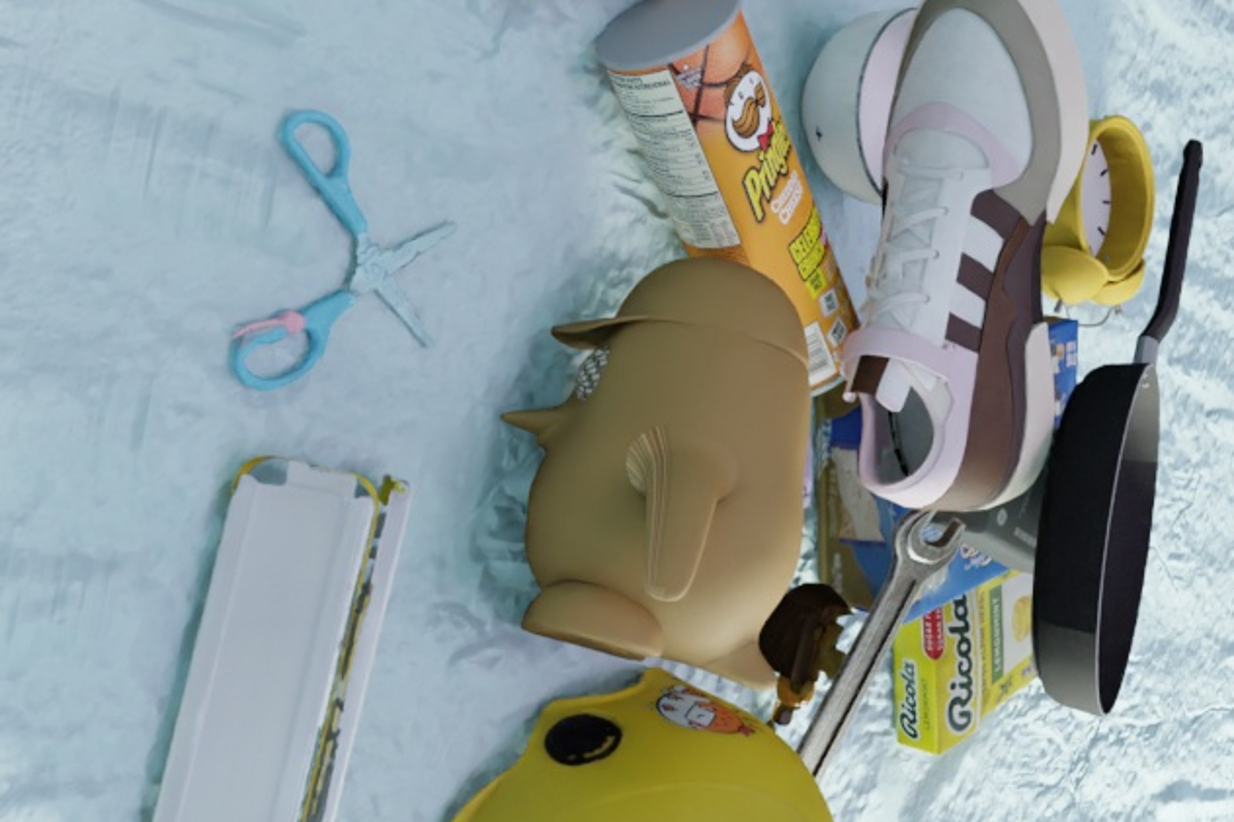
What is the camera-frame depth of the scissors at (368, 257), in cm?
78.3
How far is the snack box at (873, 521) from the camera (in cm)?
114.3
